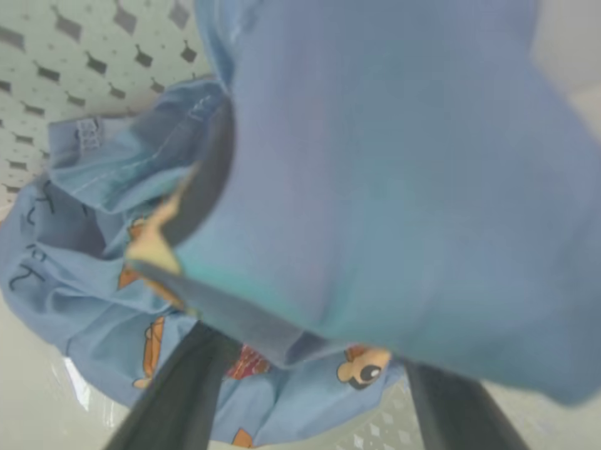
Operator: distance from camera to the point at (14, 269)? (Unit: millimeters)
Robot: around 134 mm
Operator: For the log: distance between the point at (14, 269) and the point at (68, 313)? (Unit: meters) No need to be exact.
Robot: around 0.03 m
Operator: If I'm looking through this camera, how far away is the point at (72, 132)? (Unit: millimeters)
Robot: around 110 mm
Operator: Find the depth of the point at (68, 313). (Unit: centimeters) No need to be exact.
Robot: around 14 cm
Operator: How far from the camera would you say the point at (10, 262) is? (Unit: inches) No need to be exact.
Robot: around 5 in
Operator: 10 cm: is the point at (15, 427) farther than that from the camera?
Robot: yep
